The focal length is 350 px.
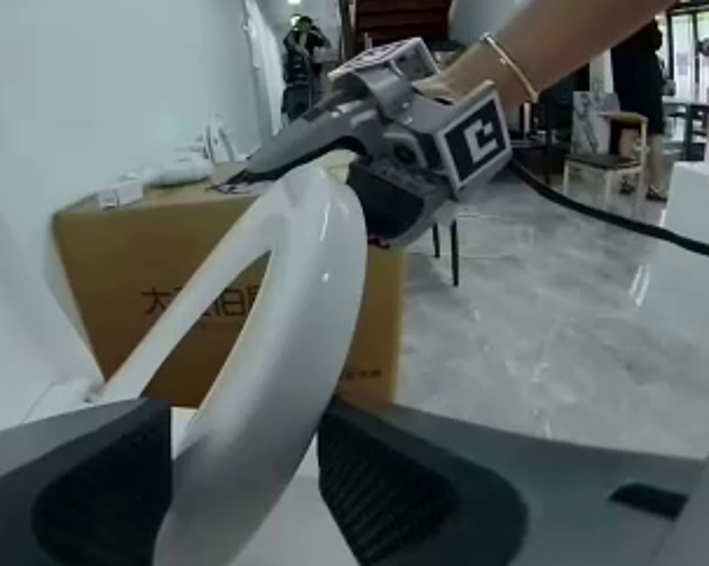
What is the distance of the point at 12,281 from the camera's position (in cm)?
31.5

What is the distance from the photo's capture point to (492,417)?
1.117 m

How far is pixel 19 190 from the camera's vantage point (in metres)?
0.506

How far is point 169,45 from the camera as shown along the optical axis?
126.0 cm

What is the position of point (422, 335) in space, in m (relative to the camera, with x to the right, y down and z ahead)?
(0.269, 0.208, 1.458)

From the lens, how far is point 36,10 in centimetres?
45.8

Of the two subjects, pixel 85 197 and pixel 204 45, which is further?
pixel 204 45

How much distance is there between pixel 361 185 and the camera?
0.885ft

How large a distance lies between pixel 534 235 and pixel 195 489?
2.598m

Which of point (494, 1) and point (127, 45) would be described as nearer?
point (127, 45)

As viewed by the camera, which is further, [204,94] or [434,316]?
[204,94]

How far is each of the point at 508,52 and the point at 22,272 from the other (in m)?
0.577

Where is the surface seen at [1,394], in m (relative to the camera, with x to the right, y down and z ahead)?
(-0.405, 0.155, 0.284)

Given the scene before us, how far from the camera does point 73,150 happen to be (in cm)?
68.0

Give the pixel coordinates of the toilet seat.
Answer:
(279,337)

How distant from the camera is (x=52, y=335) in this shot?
0.368 meters

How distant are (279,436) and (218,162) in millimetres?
1352

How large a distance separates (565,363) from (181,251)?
137.0 centimetres
